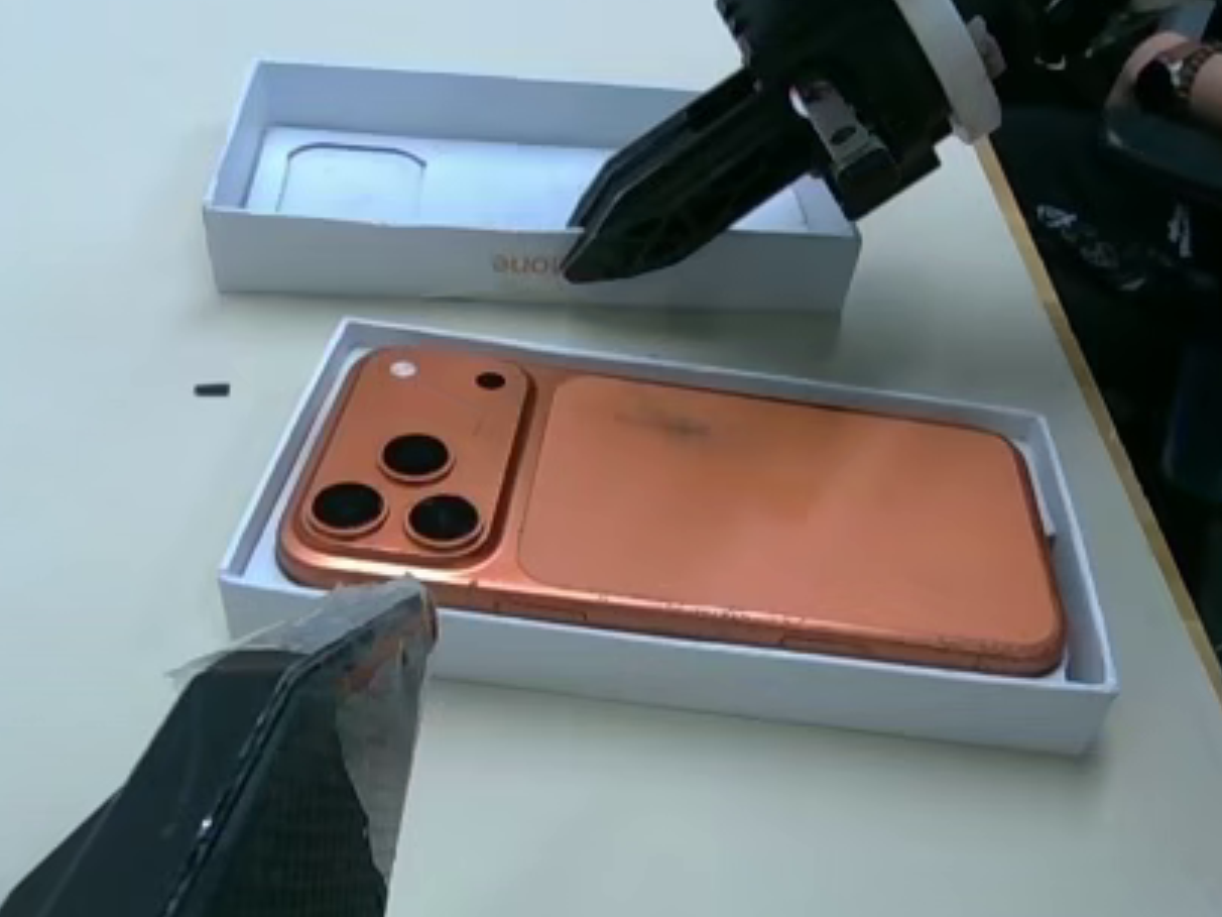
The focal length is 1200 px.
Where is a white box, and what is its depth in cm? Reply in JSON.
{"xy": [1057, 712], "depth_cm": 23.4}
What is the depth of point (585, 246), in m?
0.317
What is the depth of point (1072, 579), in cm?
26.3
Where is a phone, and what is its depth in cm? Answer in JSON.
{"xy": [533, 488], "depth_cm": 25.7}
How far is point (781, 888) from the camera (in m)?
0.210
